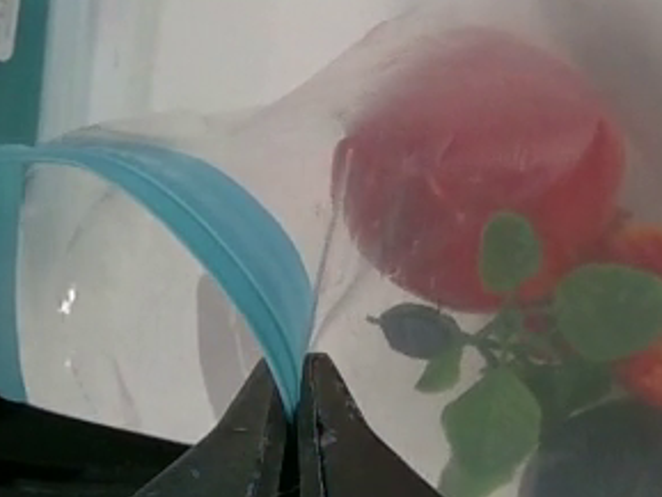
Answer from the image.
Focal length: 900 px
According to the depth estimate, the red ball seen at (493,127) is 0.279 m from the camera.
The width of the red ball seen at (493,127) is 0.086 m.
